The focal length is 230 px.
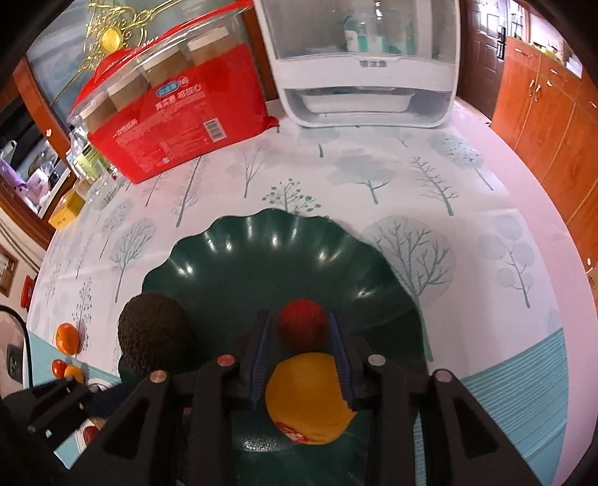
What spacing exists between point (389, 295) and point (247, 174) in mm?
220

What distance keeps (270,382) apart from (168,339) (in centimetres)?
7.5

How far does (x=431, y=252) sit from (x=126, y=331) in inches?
9.81

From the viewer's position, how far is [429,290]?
0.518 feet

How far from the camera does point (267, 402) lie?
10.4cm

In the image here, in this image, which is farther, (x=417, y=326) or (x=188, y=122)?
(x=188, y=122)

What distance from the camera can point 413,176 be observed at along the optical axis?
0.716 feet

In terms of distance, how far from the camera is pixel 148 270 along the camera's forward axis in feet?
0.728

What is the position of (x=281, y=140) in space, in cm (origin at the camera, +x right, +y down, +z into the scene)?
(-2.7, -16.8, 29.6)

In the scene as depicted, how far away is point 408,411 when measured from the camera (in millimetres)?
51

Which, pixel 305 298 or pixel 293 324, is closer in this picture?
pixel 293 324

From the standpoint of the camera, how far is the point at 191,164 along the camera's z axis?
1.032 feet

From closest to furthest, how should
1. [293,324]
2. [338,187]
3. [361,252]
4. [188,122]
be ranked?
[293,324] < [361,252] < [338,187] < [188,122]

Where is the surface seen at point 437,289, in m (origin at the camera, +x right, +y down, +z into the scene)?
(0.109, 0.026, 0.157)

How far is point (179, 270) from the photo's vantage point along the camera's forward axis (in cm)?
18.7

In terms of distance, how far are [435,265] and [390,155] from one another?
5.90 inches

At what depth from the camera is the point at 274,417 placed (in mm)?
94

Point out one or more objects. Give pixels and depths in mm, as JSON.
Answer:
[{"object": "avocado", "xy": [154, 338], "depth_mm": 123}, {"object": "dark green wavy plate", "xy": [232, 261], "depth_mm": 188}, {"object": "red sticker", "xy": [291, 432], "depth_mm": 88}]
